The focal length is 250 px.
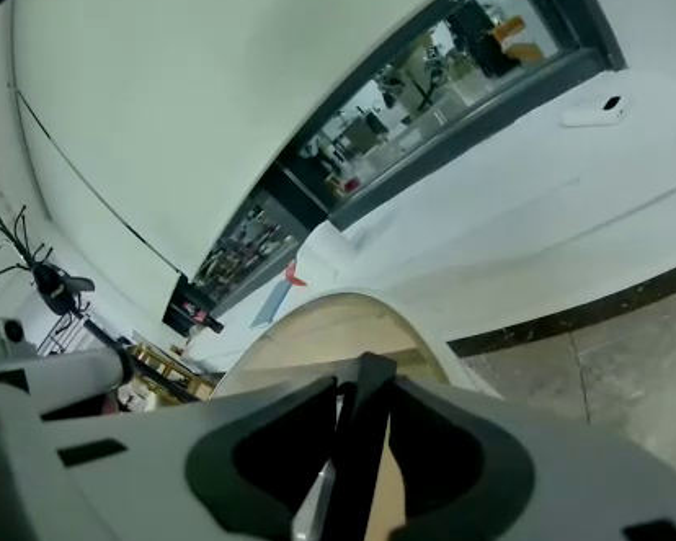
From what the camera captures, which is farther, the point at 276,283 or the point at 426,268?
the point at 276,283

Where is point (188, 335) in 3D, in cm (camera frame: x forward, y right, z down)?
(256.5, -167.1, 72.9)

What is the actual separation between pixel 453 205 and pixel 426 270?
5.07 inches

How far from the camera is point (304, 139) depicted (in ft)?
2.77

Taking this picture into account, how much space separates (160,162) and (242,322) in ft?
2.29

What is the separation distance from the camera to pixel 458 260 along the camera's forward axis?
1.176 ft

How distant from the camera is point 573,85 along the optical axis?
29.0 centimetres

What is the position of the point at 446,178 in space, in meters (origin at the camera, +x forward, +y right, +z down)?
(0.476, 0.229, -0.196)

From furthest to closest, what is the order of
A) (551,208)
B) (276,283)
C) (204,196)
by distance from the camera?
(276,283) > (204,196) > (551,208)

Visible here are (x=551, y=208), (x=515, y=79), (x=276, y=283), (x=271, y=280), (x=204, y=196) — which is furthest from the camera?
(x=271, y=280)

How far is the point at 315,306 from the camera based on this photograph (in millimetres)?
405

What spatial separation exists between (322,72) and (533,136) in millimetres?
409

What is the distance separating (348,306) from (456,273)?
0.19 meters

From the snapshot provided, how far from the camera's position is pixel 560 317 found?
376 mm

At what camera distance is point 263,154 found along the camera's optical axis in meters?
0.57

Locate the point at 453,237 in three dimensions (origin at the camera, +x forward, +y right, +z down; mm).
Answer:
(342, 171, -49)

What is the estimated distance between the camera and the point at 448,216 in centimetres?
38.8

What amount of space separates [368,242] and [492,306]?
0.30 m

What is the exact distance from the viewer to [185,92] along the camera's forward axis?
19.89 inches

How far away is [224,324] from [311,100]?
1.33 m

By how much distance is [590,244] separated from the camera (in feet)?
0.86

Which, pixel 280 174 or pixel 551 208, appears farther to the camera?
pixel 280 174

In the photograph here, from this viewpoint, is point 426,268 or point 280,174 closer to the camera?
point 426,268
